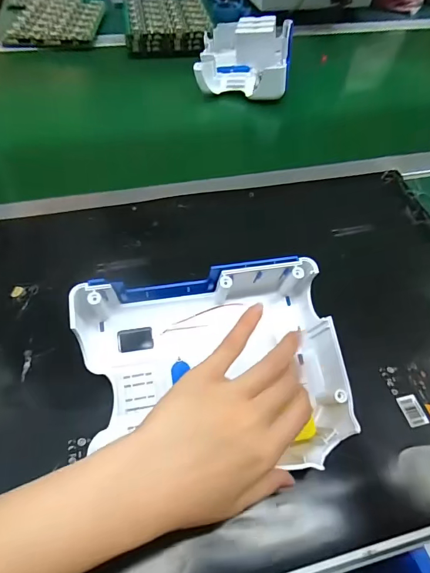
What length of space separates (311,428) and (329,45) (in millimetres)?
860

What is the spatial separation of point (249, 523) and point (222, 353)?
0.410 ft

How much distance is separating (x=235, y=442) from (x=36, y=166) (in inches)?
30.60

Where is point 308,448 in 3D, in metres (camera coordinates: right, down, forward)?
(0.066, 0.114, 0.264)

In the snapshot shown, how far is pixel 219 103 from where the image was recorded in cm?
58.8

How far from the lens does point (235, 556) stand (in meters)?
0.24

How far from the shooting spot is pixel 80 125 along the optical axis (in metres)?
0.79

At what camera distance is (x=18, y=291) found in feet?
1.12

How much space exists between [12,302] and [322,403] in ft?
0.91

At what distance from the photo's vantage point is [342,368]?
0.874 feet

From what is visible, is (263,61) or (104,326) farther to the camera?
(263,61)

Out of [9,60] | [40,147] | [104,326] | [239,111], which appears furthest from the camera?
[40,147]

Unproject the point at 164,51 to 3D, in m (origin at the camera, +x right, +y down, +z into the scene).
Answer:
(-0.087, -0.407, 0.650)

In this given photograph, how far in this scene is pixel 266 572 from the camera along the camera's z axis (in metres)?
0.24

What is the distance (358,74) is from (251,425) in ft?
3.37

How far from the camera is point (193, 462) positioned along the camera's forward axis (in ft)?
0.61

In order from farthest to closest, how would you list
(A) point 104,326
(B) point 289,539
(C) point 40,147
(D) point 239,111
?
(C) point 40,147 > (D) point 239,111 > (A) point 104,326 > (B) point 289,539

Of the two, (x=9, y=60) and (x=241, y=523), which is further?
(x=9, y=60)

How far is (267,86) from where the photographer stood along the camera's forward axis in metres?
0.55

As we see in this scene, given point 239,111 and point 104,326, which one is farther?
point 239,111

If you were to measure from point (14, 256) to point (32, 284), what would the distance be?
3.0 cm

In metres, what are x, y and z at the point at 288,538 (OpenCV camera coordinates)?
(0.047, 0.163, 0.243)

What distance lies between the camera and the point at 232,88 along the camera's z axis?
0.57m
